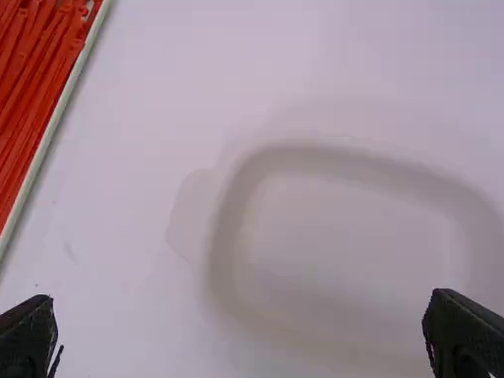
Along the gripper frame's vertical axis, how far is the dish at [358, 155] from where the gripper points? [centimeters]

Down 4.3 centimetres

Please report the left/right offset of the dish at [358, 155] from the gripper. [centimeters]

Right 8.8 centimetres

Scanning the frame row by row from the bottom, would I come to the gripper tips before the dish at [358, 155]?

Yes

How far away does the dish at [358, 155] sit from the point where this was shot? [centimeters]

29.4 centimetres

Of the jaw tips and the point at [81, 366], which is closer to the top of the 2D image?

The jaw tips

